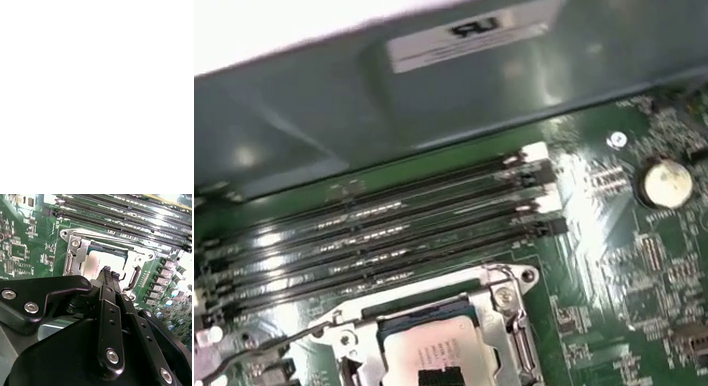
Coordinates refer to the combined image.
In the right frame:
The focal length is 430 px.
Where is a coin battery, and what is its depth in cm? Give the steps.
Pixel: (665, 180)
Opposite edges: (639, 184), (693, 184)
Apparent size = 693 - 639 = 54 px
Physical size ~ 2.3 cm
Depth = focal length * physical size / apparent size = 430 * 2.3 / 54 = 18.3 cm
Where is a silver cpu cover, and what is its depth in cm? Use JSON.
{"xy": [506, 320], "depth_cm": 18.2}
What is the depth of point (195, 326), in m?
0.17
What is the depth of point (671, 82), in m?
0.18
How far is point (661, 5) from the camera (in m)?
0.09
